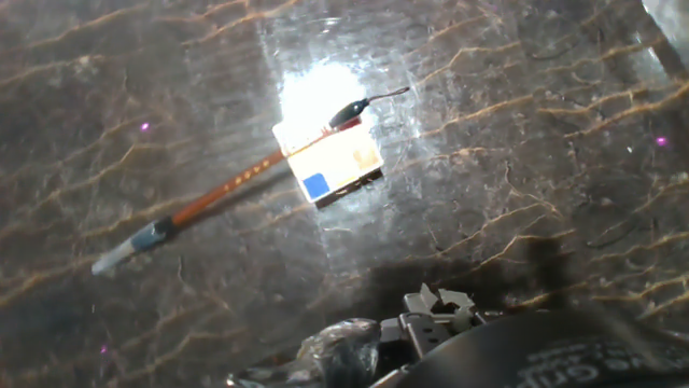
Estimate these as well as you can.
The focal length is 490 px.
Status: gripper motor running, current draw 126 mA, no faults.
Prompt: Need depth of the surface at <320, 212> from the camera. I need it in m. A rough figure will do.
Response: 0.37 metres

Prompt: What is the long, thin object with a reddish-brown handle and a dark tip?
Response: A paintbrush

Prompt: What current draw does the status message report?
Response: The status message reports a current draw of 126 mA.

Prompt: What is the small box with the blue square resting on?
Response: A dark surface with golden veins

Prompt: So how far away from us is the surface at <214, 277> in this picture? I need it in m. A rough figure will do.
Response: 0.37 metres

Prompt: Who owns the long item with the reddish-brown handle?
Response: I can't tell who owns it from the photo.

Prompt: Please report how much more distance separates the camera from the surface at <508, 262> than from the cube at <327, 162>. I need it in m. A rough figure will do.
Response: 0.06 metres

